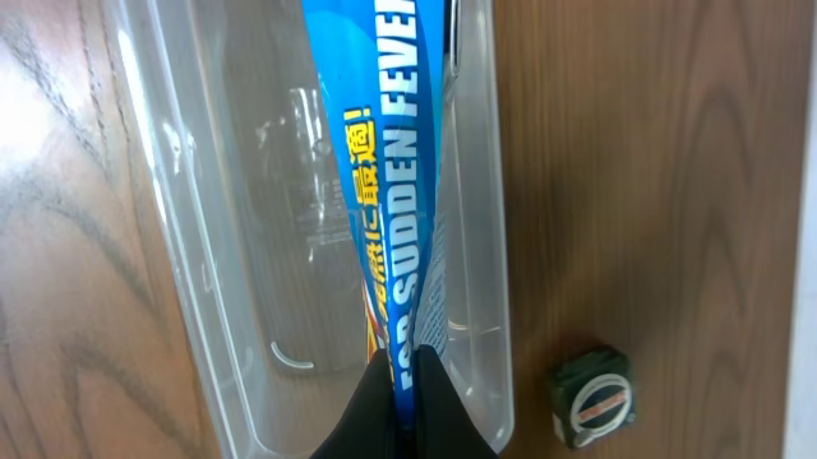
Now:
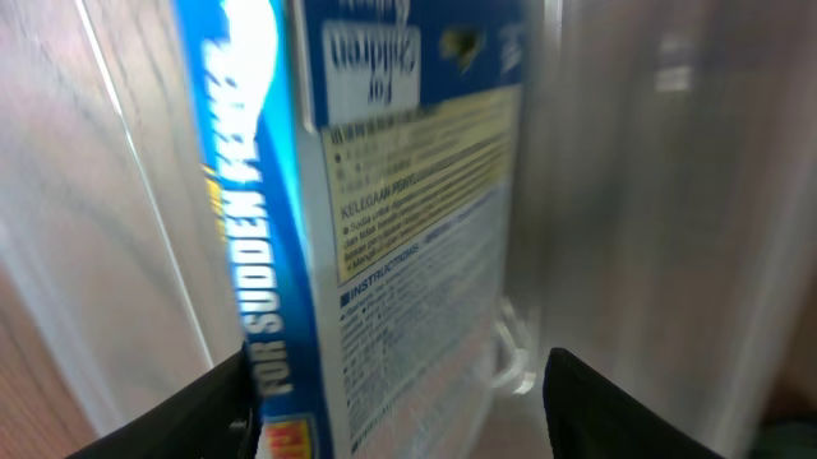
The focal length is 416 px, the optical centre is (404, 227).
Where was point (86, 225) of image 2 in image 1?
[71, 227]
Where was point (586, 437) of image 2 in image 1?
on the gripper
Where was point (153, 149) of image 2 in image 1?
[138, 168]
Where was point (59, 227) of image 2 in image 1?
[47, 230]
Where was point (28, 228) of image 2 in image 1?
[18, 232]
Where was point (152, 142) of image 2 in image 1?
[138, 163]
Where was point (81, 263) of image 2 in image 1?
[60, 260]
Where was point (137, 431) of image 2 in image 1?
on the gripper
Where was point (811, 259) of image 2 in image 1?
[574, 235]
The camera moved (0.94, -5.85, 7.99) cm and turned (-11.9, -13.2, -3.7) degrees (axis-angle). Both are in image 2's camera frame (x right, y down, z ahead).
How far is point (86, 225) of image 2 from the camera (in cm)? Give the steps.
In image 1: (71, 227)
Lens distortion: small
With the camera's turn undone = (71, 227) rotated by (11.9, 13.2, 3.7) degrees = (203, 129)
Disparity in x = 203 - 86 = 117 px
Pixels from centre = 203 - 404 = -201 px
Depth = (focal length * move right - pixels from centre * move ahead) / disparity = (416 * 0.94 - (-201) * 7.99) / 117 = (391.04 - (-1605.99)) / 117 = 1997.03 / 117 = 17.1 cm
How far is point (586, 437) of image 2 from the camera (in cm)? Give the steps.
In image 1: it moves with the camera, so can't triangulate
Estimated depth ~ 7.7 cm
